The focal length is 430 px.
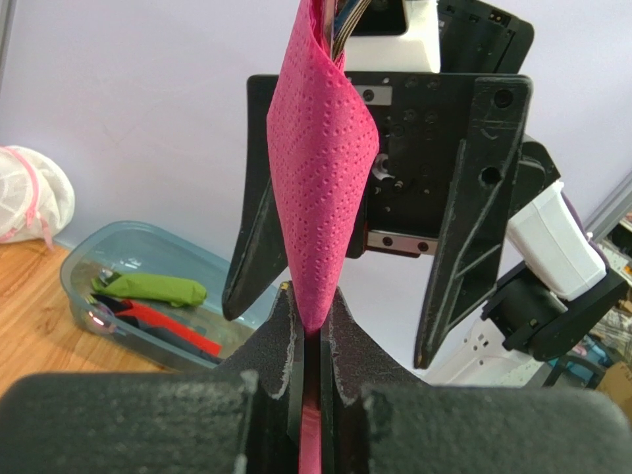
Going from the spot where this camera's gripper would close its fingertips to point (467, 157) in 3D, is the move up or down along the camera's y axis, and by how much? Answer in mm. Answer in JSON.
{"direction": "up", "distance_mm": 54}

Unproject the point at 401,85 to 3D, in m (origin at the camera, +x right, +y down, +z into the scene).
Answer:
(0.041, -0.072, 0.204)

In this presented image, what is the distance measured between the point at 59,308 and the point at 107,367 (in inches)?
4.93

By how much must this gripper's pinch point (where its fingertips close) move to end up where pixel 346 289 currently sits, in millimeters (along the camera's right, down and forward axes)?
(63, 86, 719)

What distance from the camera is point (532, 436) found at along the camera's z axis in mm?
30

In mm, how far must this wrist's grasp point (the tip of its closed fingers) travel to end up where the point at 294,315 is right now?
39

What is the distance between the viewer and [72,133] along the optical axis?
2.362 feet

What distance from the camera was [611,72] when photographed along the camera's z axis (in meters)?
0.671

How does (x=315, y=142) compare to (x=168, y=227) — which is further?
(x=168, y=227)

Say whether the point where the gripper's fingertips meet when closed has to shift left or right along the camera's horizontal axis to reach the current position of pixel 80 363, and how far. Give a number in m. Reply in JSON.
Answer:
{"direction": "left", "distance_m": 0.323}

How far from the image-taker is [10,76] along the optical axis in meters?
0.681

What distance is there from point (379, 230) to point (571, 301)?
32.5cm

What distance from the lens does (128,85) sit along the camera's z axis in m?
0.687

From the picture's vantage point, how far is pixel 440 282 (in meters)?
0.165

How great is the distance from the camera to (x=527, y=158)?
0.979 ft

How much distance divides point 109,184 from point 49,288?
0.206 m

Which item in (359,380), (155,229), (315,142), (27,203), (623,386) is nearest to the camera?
(359,380)

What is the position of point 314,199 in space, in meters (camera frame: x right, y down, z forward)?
(0.000, -0.008, 0.097)

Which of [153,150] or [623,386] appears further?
[623,386]

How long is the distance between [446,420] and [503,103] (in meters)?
0.178

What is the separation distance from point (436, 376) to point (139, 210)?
0.579 m

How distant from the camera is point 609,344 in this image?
11.588 ft

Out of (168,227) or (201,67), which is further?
(168,227)

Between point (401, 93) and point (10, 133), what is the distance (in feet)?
2.516

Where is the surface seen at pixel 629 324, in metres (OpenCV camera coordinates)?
(2.720, 0.764, 3.669)

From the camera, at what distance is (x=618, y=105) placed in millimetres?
694

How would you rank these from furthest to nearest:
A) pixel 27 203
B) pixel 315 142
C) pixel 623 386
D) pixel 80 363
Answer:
pixel 623 386 > pixel 27 203 > pixel 80 363 > pixel 315 142
